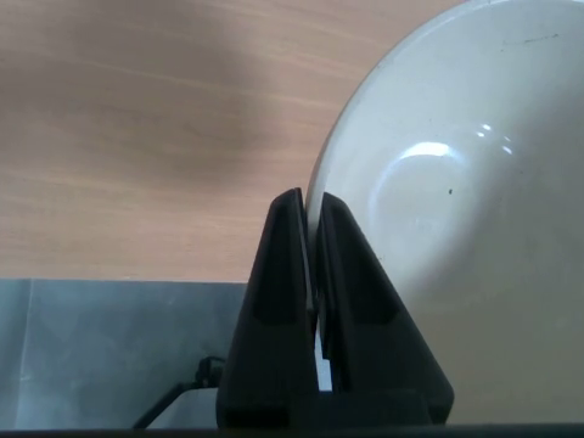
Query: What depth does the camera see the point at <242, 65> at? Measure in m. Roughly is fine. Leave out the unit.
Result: 0.32
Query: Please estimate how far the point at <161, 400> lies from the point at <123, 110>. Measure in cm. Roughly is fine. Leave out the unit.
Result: 86
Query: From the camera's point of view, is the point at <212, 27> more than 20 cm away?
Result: yes
